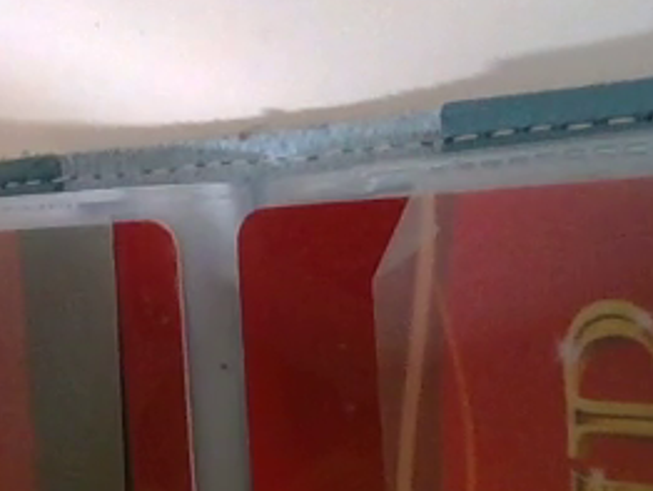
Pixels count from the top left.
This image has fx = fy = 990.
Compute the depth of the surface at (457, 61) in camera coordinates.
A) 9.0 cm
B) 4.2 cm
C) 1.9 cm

A

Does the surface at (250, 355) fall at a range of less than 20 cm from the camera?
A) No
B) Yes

B

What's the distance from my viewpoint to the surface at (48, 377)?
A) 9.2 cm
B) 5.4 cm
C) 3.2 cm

A

